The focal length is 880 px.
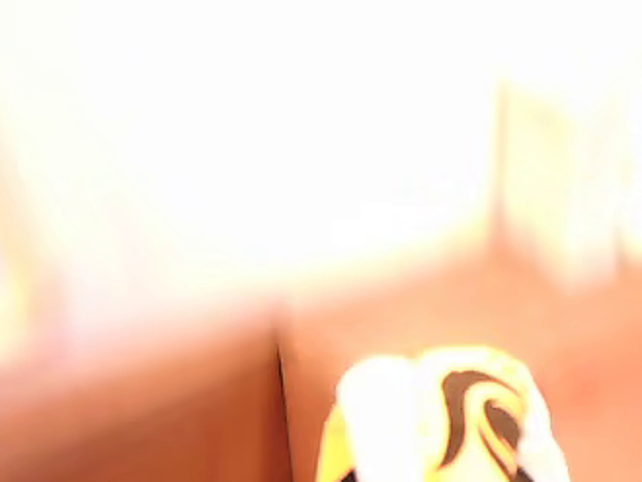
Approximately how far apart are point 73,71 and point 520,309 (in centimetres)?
43.2

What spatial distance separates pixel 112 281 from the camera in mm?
586

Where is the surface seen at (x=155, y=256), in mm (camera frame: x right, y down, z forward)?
(-109, 11, 594)

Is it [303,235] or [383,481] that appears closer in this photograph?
[383,481]

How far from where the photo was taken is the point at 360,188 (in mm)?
652

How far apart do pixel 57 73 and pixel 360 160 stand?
8.50 inches

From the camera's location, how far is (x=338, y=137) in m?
0.63

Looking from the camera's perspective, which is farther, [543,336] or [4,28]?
[543,336]

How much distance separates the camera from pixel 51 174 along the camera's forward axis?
1.795ft

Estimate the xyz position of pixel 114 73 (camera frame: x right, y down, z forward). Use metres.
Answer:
(-0.123, -0.101, 0.549)

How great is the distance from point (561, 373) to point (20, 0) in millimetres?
464

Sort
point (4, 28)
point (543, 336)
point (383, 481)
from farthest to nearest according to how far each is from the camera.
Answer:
point (543, 336) > point (4, 28) > point (383, 481)

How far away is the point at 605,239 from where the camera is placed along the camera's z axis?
776 millimetres

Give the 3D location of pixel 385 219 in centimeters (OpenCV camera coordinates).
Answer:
(4.9, -1.6, 67.2)

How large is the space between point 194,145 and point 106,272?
0.10m

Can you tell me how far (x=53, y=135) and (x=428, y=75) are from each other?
268 mm

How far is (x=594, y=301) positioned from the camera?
79.9 centimetres

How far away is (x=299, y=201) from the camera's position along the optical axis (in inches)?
24.87

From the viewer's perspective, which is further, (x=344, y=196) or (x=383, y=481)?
(x=344, y=196)

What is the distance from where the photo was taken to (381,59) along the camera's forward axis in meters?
0.63

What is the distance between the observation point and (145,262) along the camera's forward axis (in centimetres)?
59.3

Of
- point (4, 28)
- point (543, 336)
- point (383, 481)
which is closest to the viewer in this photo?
point (383, 481)

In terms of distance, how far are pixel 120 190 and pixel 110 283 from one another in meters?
0.06
